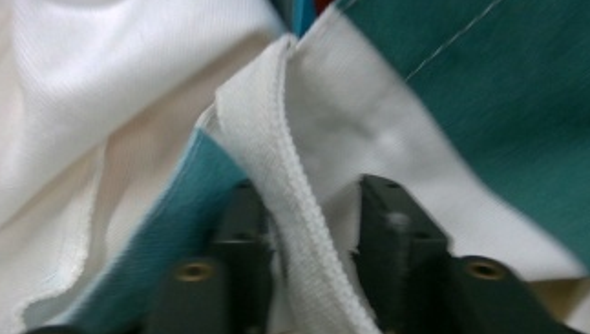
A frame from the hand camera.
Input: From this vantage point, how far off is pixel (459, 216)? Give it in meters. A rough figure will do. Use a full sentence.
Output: The distance from the camera to pixel (459, 216) is 0.09 meters.
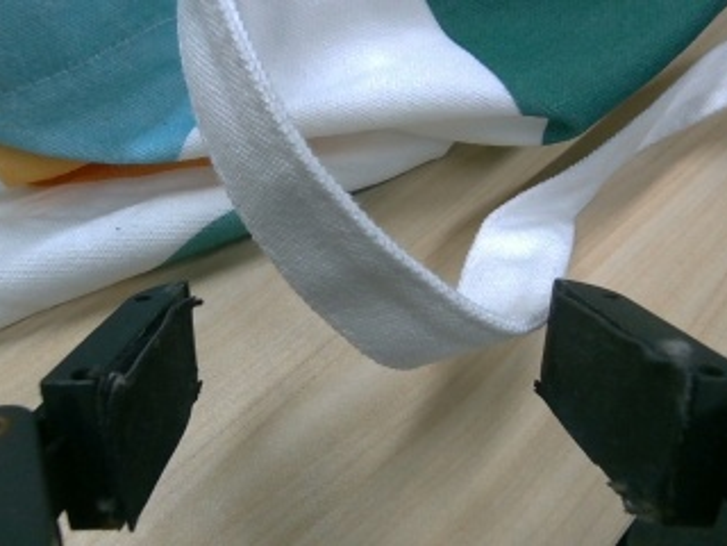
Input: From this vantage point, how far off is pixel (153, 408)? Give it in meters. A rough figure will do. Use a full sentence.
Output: The distance from the camera to pixel (153, 408) is 0.07 meters.
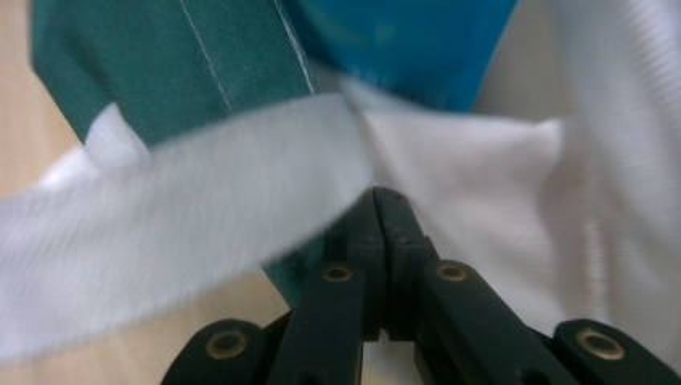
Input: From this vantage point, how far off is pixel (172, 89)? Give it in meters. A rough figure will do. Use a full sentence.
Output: The distance from the camera to pixel (172, 89) is 0.11 meters.
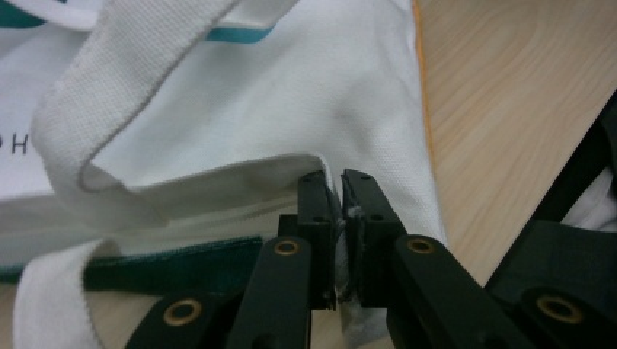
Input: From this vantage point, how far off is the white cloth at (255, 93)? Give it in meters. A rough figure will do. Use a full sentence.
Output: The distance from the camera to the white cloth at (255, 93) is 0.16 meters.
